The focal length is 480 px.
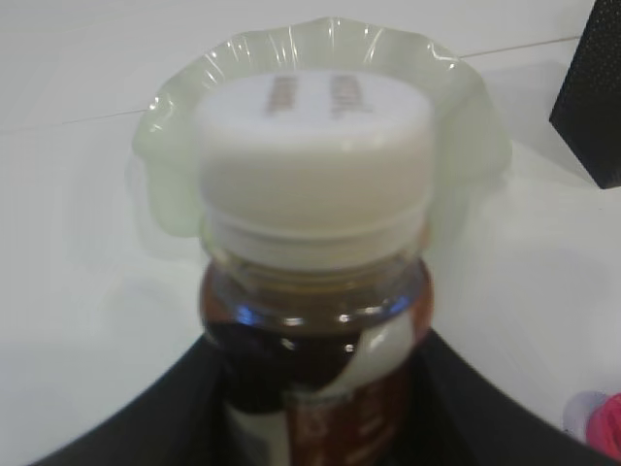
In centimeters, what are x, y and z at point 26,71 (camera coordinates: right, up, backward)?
(-25.9, 13.3, -43.8)

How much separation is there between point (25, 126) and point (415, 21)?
1.161 feet

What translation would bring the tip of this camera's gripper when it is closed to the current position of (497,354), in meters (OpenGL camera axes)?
(0.094, -0.040, -0.129)

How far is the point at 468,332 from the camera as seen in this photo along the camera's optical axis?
258 millimetres

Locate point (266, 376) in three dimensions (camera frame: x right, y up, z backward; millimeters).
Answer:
(-7, -26, -79)

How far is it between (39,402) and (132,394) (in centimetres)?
4.8

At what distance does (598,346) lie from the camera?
0.249 metres

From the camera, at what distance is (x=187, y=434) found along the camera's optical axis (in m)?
0.069

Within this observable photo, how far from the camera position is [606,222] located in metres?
0.298

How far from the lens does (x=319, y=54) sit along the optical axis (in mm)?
358

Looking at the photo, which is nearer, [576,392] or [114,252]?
[576,392]

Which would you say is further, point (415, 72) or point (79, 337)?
point (415, 72)

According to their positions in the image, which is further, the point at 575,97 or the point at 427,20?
the point at 427,20

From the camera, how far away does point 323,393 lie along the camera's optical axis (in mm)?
78

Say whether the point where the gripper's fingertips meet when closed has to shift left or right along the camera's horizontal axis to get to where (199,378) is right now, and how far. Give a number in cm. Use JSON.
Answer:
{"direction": "left", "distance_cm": 2.2}

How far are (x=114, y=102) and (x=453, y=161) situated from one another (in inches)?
11.07

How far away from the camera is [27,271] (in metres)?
0.299

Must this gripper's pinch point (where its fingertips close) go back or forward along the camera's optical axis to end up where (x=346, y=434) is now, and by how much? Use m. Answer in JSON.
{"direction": "back", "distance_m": 0.039}

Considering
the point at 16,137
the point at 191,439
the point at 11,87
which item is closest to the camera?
the point at 191,439

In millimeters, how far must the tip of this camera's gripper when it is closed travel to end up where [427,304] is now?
162

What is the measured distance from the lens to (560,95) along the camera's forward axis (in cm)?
34.2

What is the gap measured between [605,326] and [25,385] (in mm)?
308

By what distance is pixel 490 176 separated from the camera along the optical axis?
1.086 feet

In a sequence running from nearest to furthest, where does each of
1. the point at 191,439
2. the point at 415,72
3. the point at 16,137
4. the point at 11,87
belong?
1. the point at 191,439
2. the point at 415,72
3. the point at 16,137
4. the point at 11,87

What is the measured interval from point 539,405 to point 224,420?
0.198 m

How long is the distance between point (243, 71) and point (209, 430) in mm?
305

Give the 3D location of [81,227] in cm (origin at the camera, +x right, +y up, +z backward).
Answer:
(-15.2, -0.7, -31.9)
